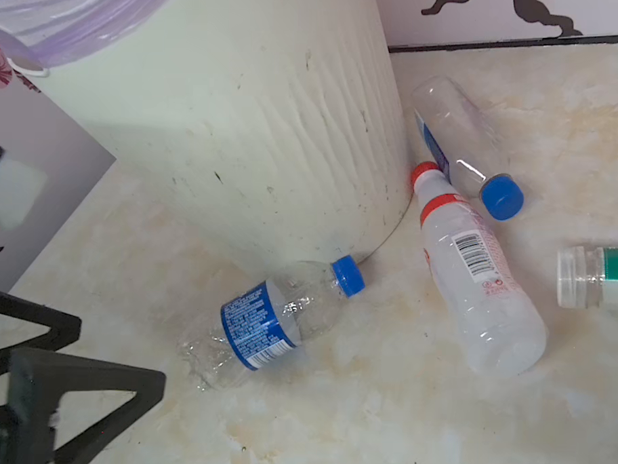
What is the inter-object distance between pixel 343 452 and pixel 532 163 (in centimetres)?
28.9

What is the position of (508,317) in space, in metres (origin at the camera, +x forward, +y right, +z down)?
(0.270, 0.127, 0.050)

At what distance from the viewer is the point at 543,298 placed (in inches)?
12.80

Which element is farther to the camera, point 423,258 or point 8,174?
point 423,258

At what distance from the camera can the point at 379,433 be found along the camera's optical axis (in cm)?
32.7

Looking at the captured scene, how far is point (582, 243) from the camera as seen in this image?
334 millimetres

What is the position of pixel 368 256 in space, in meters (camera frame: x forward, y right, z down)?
(0.423, 0.058, 0.021)

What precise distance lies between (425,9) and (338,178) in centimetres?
34.9

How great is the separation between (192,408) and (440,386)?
219 millimetres

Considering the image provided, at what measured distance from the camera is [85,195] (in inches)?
30.58

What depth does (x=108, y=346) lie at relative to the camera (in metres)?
0.505

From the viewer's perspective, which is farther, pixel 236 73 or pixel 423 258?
pixel 423 258

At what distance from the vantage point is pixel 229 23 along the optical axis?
25.2 cm

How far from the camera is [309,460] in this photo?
1.116ft

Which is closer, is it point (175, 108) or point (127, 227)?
point (175, 108)

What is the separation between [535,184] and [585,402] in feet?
0.613

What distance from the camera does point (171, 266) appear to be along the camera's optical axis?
53.6 centimetres
